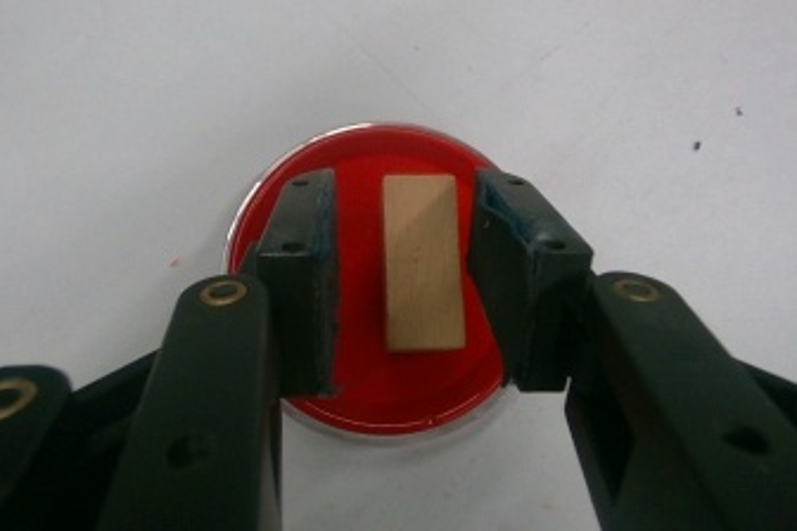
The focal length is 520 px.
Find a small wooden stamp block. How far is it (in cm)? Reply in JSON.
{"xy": [421, 261], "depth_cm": 10.0}
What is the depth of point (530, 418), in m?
0.132
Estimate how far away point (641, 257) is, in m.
0.142
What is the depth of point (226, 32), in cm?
15.5
